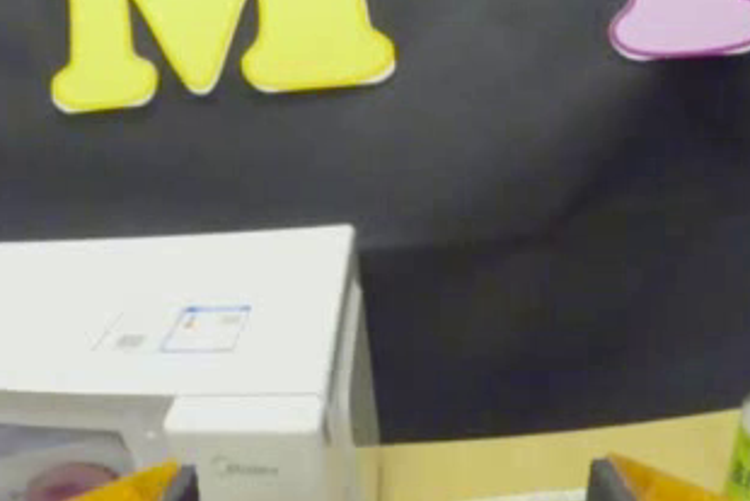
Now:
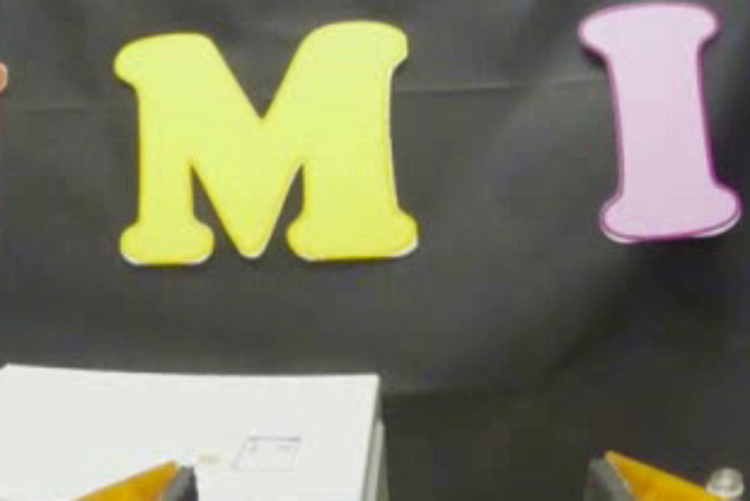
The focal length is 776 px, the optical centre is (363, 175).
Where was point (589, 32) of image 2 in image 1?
out of view
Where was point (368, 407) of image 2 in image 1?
[341, 266]
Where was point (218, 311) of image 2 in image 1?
[167, 163]
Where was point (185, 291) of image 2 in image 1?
[128, 142]
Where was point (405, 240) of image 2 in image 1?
[380, 63]
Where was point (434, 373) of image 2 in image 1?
[420, 222]
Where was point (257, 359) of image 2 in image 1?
[213, 217]
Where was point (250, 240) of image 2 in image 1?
[199, 74]
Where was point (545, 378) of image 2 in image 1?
[554, 232]
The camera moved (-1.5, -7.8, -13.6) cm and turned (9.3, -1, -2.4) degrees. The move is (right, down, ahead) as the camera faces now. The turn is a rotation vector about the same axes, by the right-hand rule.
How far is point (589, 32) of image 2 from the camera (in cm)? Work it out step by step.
In image 1: out of view, so can't triangulate
Depth by eye ≈ 85.3 cm
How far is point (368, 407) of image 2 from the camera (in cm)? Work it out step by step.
In image 1: (341, 266)
Lens distortion: too large to triangulate
Depth by eye ≈ 67.3 cm
